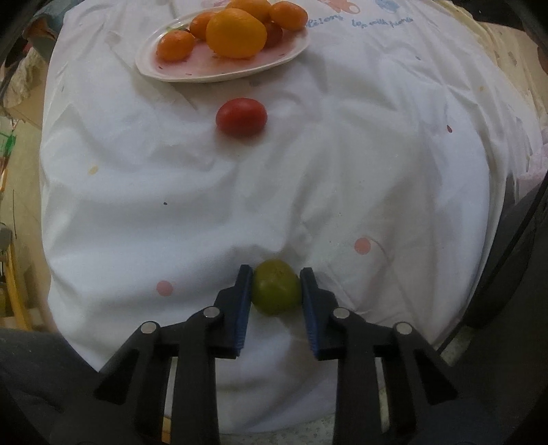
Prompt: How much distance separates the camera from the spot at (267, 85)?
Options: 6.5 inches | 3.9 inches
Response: 6.5 inches

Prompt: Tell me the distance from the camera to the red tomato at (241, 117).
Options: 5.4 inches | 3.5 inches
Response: 5.4 inches

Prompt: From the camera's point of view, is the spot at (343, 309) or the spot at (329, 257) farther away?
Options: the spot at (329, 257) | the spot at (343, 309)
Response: the spot at (329, 257)

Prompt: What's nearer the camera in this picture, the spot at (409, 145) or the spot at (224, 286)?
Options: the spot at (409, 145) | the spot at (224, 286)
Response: the spot at (224, 286)

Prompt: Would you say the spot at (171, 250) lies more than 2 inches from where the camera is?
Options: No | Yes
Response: Yes

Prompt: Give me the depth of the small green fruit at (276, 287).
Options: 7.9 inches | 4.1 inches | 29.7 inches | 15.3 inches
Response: 4.1 inches

